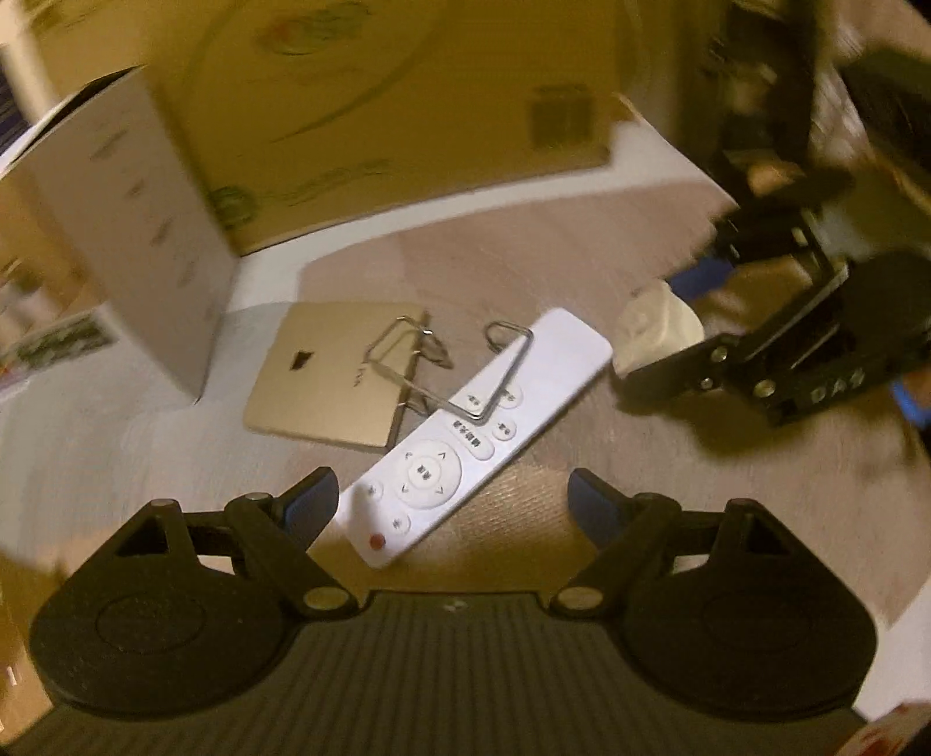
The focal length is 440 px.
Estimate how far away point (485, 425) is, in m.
0.18
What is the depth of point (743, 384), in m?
0.13
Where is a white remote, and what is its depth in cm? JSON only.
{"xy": [428, 476], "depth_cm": 17.7}
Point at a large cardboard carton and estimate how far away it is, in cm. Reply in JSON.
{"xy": [312, 114], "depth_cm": 24.1}
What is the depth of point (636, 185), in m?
0.31
